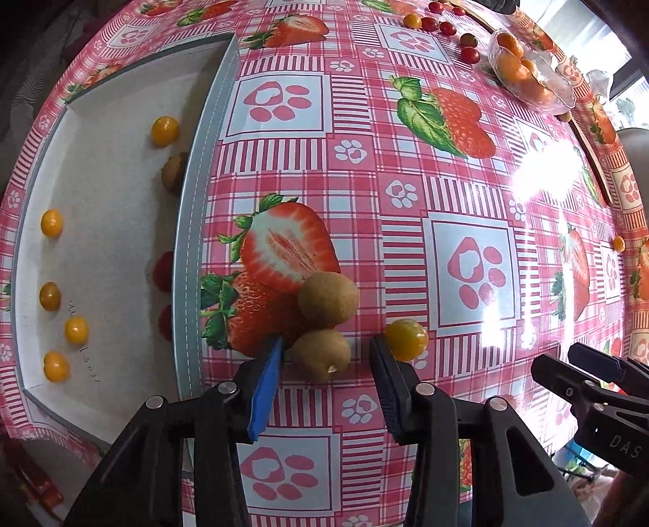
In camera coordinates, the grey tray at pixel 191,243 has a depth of 4.2 inches.
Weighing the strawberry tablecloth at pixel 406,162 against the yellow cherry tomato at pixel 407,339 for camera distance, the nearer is the yellow cherry tomato.
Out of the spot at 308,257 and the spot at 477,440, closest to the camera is the spot at 477,440.
